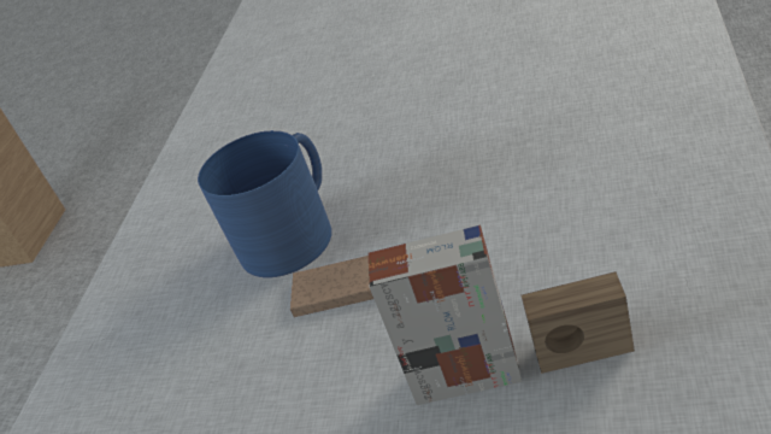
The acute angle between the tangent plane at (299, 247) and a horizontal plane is 89 deg.
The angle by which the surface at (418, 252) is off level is 0 deg.
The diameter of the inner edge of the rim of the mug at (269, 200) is 9 centimetres.
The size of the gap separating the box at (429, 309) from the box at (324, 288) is 9 centimetres.
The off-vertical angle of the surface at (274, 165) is 0 deg.
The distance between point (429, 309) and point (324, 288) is 19 centimetres.
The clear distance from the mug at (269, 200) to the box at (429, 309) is 18 centimetres.
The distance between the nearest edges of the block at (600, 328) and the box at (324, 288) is 13 centimetres.
